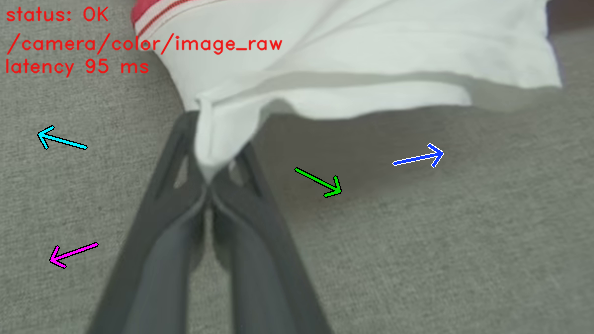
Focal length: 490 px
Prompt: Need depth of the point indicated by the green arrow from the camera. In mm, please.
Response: 190 millimeters from the camera.

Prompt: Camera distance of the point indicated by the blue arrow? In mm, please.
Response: Looks like 204 millimeters.

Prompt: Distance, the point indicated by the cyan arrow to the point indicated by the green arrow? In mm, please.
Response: That's roughly 122 millimeters.

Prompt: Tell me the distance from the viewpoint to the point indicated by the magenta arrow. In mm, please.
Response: Roughly 160 millimeters from the viewpoint.

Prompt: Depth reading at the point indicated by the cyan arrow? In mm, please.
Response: Its depth is about 183 millimeters.

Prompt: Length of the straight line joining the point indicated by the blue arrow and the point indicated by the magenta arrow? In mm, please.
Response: The distance is about 151 millimeters.

